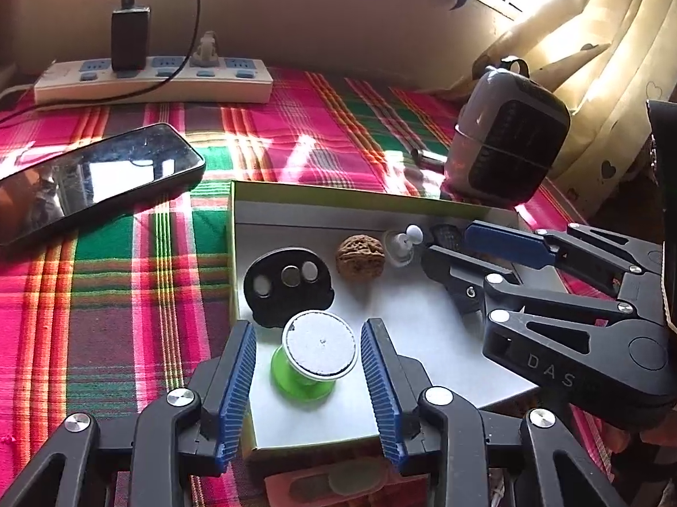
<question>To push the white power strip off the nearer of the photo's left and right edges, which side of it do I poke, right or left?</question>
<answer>right</answer>
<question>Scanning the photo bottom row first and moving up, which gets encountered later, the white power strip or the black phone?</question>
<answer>the white power strip</answer>
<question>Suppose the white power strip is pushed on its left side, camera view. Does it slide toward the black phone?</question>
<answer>no</answer>
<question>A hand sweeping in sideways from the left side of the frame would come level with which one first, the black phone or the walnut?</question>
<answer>the black phone</answer>
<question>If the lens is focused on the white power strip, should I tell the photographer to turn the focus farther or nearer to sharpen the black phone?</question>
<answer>nearer</answer>
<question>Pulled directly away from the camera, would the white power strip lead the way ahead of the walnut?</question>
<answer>yes</answer>
